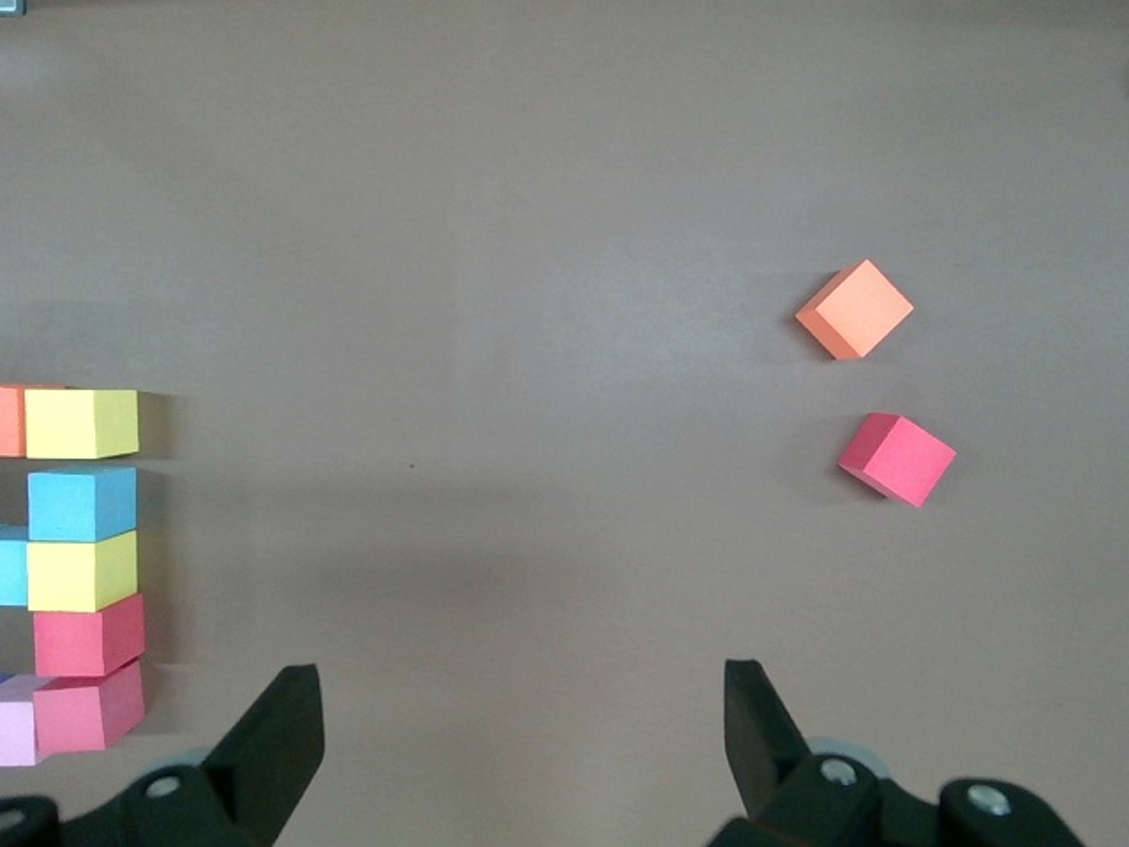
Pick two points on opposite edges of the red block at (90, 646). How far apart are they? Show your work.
Real size ≈ 6.0 cm
Opposite edges: (84, 612), (97, 676)
Apparent size = √((97 - 84)² + (676 - 612)²) = 65 px
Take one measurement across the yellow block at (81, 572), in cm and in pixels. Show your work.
Real size ≈ 6.2 cm
Opposite edges: (79, 543), (85, 612)
Apparent size = √((85 - 79)² + (612 - 543)²) = 69 px
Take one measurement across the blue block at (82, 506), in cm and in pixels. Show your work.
Real size ≈ 6.6 cm
Opposite edges: (82, 466), (82, 540)
Apparent size = 540 - 466 = 74 px
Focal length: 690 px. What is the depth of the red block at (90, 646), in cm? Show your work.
Depth = focal length · real size / apparent size = 690 · 6.0 / 65 = 63.7 cm
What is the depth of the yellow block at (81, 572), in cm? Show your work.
Depth = focal length · real size / apparent size = 690 · 6.2 / 69 = 62.0 cm
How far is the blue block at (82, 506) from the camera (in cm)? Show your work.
Depth = focal length · real size / apparent size = 690 · 6.6 / 74 = 61.5 cm
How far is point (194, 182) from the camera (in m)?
0.641
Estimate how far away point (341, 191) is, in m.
0.642
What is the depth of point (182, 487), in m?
0.661
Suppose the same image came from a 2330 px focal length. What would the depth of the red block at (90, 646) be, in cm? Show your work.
Depth = focal length · real size / apparent size = 2330 · 6.0 / 65 = 215.1 cm
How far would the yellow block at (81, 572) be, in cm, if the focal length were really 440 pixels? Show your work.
Depth = focal length · real size / apparent size = 440 · 6.2 / 69 = 39.5 cm
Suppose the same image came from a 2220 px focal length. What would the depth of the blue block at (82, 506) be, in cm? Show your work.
Depth = focal length · real size / apparent size = 2220 · 6.6 / 74 = 198.0 cm
